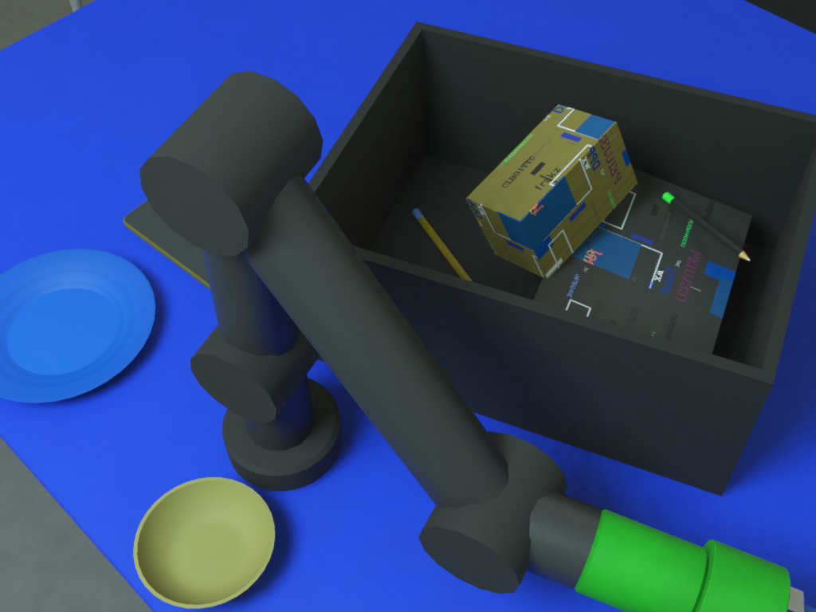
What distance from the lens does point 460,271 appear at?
3.285 feet

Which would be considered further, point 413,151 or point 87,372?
point 413,151

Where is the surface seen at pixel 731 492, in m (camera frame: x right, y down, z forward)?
(0.274, 0.158, 0.856)

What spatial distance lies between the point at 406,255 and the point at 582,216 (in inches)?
8.35

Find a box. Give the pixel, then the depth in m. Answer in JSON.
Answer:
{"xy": [553, 190], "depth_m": 0.845}

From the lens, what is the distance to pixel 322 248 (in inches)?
24.53

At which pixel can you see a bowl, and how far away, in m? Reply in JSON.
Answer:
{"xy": [204, 543], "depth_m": 0.836}

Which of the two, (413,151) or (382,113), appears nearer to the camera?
(382,113)

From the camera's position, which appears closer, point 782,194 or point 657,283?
point 657,283

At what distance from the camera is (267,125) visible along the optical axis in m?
0.598

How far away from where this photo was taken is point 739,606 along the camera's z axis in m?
0.664

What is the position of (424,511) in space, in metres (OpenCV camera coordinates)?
(0.014, 0.173, 0.853)

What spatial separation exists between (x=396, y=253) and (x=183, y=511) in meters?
0.340

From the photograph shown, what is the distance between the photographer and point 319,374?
3.091 ft

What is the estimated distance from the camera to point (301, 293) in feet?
2.059

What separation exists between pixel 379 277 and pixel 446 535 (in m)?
0.223

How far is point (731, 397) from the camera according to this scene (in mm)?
750

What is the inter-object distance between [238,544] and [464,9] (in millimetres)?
757

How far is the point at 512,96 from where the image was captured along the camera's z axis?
1.003 meters
